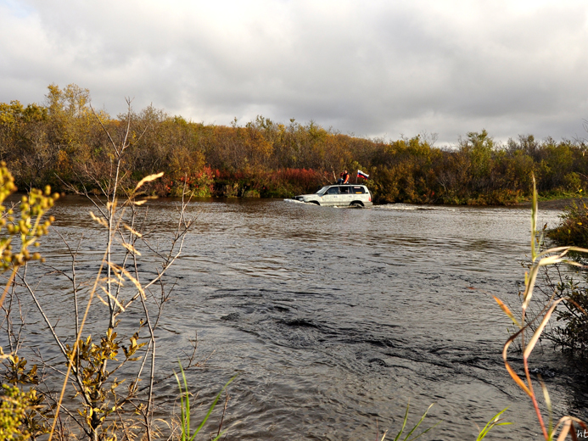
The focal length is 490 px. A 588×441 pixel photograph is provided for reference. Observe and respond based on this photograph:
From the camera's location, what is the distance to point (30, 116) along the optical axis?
149 feet

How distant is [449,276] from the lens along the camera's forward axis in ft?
29.4

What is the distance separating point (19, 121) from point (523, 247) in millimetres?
45834

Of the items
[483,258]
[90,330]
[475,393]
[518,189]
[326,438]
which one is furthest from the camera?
[518,189]

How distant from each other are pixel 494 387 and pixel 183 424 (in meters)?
2.89

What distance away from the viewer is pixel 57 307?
21.3ft

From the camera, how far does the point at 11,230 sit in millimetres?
1089

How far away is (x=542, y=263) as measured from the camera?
1130mm

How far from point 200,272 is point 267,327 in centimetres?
343

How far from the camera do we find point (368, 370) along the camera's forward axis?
4622mm

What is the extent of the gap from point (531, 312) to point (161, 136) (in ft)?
137

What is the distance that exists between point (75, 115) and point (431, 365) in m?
48.6

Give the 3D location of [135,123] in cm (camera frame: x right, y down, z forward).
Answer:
(-1350, -830, 4262)

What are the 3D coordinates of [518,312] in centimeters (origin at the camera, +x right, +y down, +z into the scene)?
(300, 123, 635)

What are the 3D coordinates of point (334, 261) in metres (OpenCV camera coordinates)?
(0.90, 0.90, 10.65)

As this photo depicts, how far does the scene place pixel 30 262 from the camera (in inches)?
385

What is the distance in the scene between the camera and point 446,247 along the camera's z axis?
1294cm

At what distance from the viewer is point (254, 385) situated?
14.0 feet

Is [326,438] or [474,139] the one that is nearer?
[326,438]

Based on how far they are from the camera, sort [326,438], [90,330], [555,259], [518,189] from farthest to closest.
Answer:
[518,189] → [90,330] → [326,438] → [555,259]

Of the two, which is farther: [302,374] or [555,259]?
[302,374]

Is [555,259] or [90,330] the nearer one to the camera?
[555,259]

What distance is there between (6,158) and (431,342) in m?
44.5
